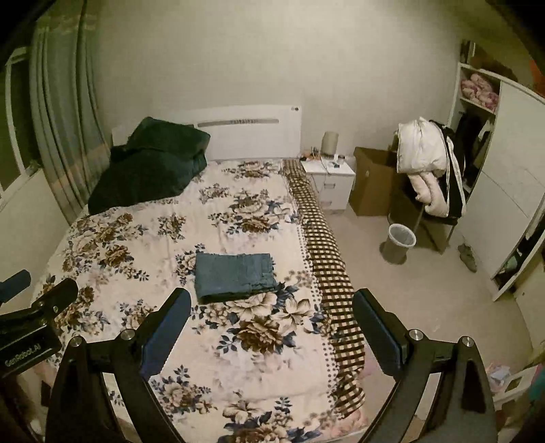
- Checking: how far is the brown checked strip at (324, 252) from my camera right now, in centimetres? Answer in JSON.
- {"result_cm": 97.7}
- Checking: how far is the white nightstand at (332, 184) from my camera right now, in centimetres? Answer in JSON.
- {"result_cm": 181.1}
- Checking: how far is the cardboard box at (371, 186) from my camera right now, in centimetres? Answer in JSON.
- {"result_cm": 179.5}
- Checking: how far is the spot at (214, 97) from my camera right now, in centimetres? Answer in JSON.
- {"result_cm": 152.7}
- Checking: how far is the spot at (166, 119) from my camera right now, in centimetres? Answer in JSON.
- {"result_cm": 157.7}
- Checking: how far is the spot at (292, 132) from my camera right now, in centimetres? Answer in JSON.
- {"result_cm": 176.5}
